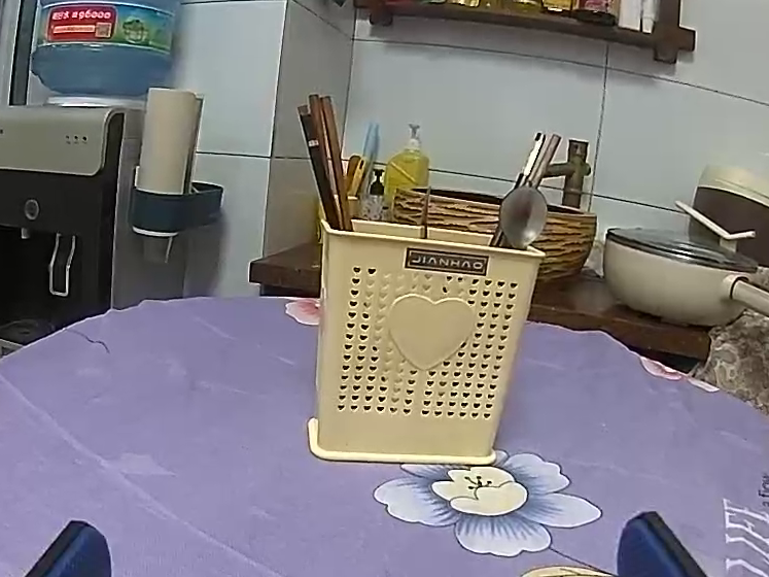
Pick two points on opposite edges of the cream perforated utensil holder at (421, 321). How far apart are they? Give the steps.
True span ≈ 13.3 cm
Edges: (319, 338), (515, 352)
Span in pixels = √((515 - 319)² + (352 - 338)²) = 196 px
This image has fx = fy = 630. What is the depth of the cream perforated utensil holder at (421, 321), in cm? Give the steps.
Depth = focal length · true span / span in pixels = 630 · 13.3 / 196 = 42.8 cm
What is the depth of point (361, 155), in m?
1.469
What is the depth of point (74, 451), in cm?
38.7
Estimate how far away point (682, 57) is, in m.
1.220
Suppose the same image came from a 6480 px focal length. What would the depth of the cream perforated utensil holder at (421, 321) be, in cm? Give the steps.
Depth = focal length · true span / span in pixels = 6480 · 13.3 / 196 = 439.7 cm
